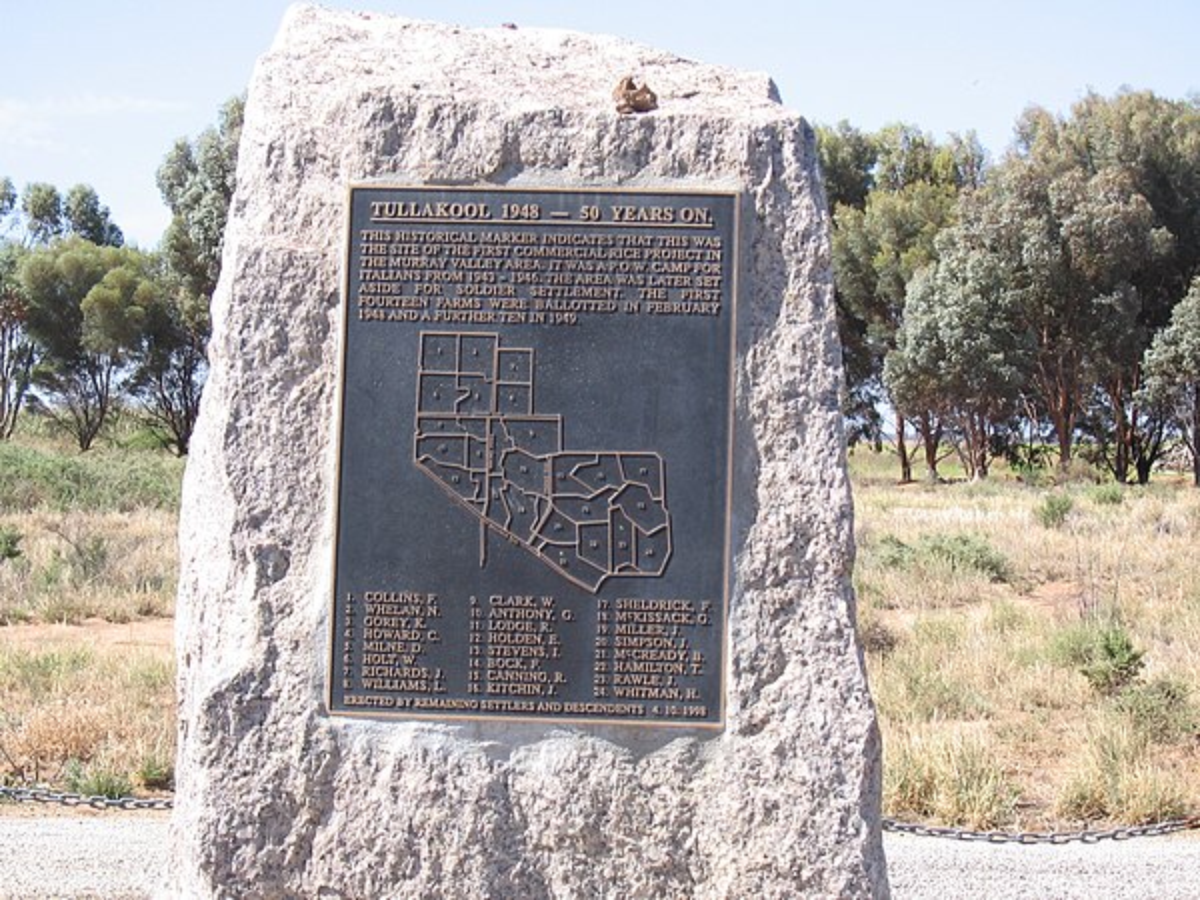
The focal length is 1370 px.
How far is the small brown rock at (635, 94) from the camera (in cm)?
445.7
